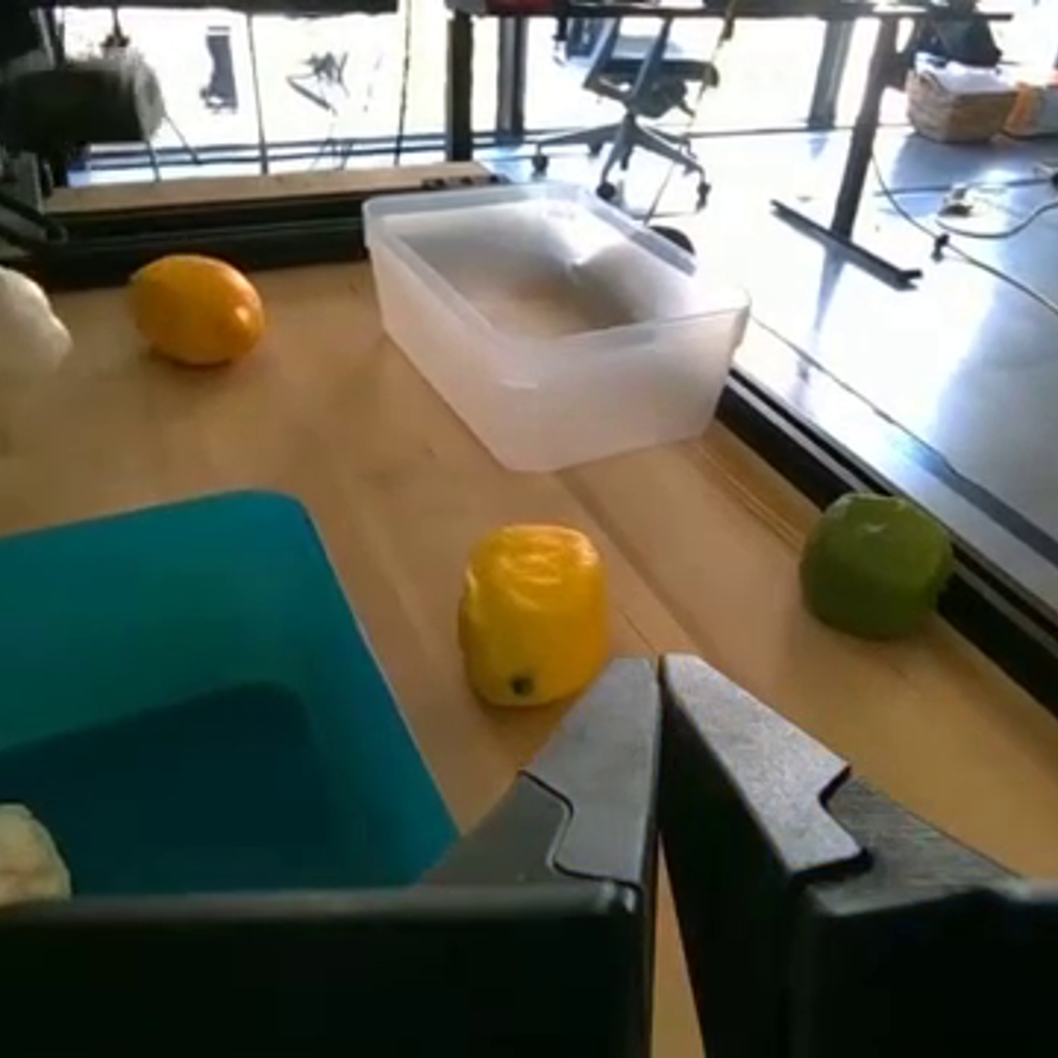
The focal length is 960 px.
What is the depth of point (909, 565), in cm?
32.8
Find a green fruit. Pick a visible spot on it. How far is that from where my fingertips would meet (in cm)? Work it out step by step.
Where the fingertips would meet: at (672, 692), depth ≈ 10.9 cm
Green fruit: at (877, 553), depth ≈ 32.9 cm
Forward = object depth - fingertip depth = 32.9 - 10.9 = 22.0 cm
Right of the fingertips ≈ 9.2 cm
Down from the fingertips ≈ -1.0 cm
Distance = sqrt(forward^2 + right^2 + down^2) = sqrt(22.0^2 + 9.2^2 + (-1.0)^2) = 23.9 cm
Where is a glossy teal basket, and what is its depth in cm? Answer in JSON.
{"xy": [107, 671], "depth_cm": 27.4}
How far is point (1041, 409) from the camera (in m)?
2.404
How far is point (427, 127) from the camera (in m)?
3.444
